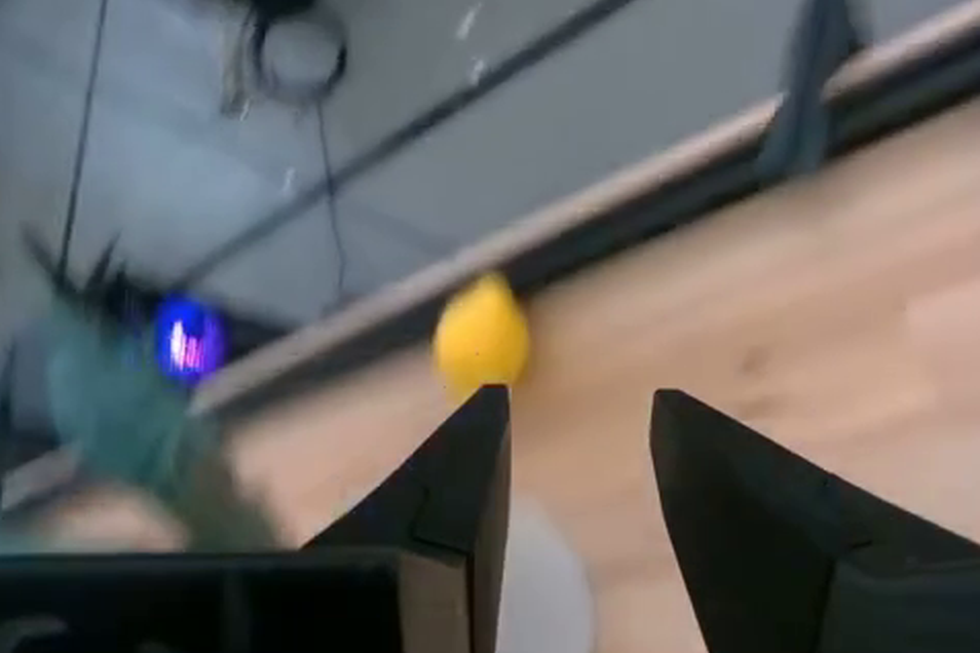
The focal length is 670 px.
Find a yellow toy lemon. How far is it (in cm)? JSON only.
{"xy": [481, 335], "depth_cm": 30.7}
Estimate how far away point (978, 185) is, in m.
0.235
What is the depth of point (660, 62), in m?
1.370
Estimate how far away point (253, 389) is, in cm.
41.7
